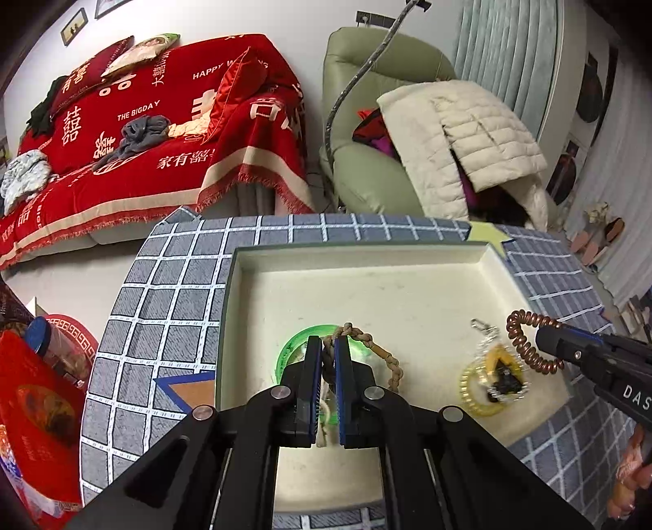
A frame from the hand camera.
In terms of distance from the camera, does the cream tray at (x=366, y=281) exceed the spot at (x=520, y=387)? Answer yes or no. Yes
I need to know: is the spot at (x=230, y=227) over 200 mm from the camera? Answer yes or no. Yes
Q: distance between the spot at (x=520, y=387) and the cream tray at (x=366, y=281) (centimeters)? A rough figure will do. Approximately 18 cm
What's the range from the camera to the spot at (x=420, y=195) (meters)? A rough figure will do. Approximately 0.51 m
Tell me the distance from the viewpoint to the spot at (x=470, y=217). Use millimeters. Approximately 521 mm
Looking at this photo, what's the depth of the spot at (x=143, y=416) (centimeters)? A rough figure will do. Approximately 13 cm
